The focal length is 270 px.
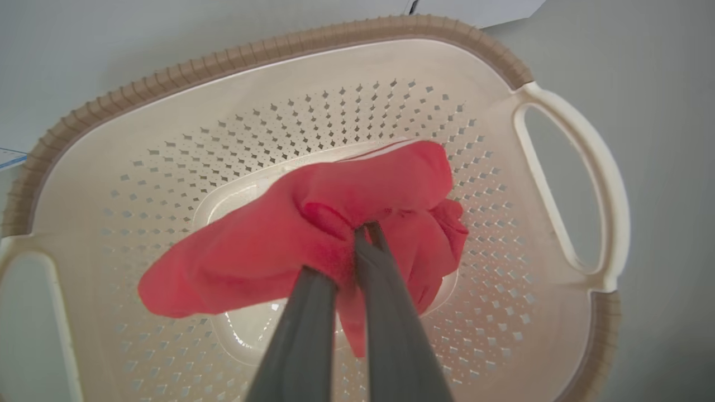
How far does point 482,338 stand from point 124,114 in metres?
0.270

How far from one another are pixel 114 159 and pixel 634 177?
48.0 cm

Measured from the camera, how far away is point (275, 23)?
0.626ft

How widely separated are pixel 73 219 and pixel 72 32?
0.358 ft

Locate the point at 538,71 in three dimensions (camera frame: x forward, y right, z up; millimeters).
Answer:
(315, 214, 142)

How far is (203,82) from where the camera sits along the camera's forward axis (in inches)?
5.96

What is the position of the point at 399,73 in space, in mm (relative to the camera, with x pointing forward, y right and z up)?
(182, 29, 78)

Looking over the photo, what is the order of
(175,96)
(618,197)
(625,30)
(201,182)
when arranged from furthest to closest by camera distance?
(625,30), (201,182), (175,96), (618,197)

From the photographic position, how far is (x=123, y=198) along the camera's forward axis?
18.7 centimetres

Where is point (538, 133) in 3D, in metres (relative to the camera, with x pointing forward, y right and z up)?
(0.301, 0.203, 0.065)

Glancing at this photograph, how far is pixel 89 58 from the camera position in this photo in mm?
169

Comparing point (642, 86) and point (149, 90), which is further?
point (642, 86)

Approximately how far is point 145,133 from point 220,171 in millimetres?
77

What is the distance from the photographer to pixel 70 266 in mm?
154

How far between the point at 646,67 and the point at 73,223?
57.2 centimetres

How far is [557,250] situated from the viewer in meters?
0.159

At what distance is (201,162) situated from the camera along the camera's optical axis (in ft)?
0.726

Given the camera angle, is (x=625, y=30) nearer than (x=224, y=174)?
No

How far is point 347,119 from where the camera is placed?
229 millimetres

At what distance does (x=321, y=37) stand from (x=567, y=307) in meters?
0.200

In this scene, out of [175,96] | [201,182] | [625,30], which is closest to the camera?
[175,96]

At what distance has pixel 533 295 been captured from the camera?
17.4 centimetres

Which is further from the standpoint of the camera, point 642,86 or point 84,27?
point 642,86
